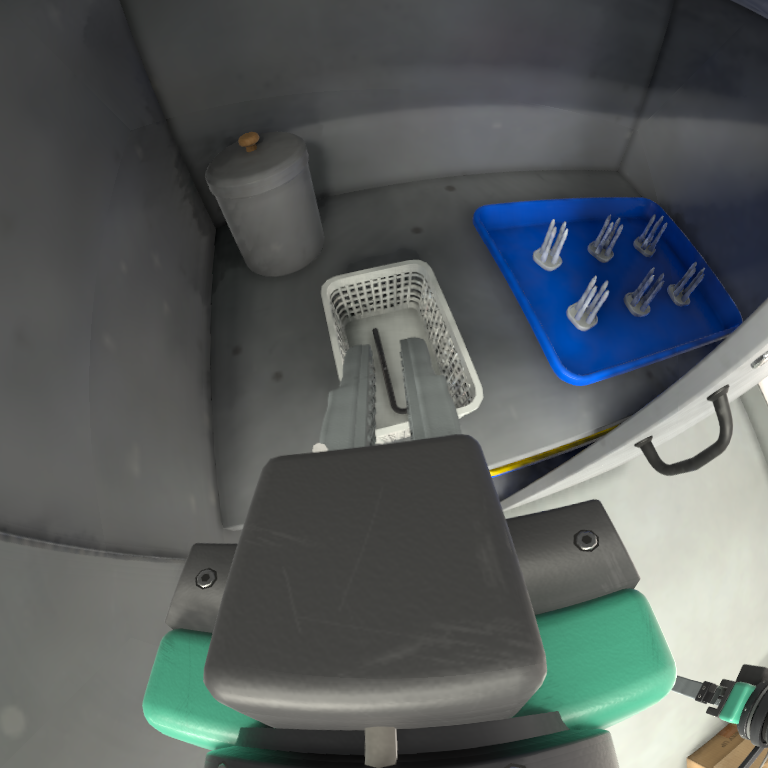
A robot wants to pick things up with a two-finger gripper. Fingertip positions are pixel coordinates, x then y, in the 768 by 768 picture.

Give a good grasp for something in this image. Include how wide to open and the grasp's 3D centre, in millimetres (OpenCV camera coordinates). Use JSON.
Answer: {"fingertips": [[592, 230], [621, 248]], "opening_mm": 45, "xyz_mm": [284, -184, 395]}

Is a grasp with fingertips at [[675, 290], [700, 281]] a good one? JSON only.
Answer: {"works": true}

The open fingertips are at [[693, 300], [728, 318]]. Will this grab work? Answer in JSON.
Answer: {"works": false, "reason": "slips"}

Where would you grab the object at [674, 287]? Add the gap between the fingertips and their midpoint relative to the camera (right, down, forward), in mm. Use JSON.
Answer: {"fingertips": [[675, 273], [699, 296]], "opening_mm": 44, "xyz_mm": [392, -129, 362]}

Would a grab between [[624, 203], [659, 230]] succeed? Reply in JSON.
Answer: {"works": false, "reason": "misses"}

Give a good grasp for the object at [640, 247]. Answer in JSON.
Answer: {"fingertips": [[638, 226], [663, 244]]}

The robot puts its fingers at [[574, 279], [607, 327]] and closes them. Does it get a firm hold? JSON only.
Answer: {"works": true}

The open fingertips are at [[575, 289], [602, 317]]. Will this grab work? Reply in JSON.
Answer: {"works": true}

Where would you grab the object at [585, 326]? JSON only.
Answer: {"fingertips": [[576, 291], [604, 315]]}

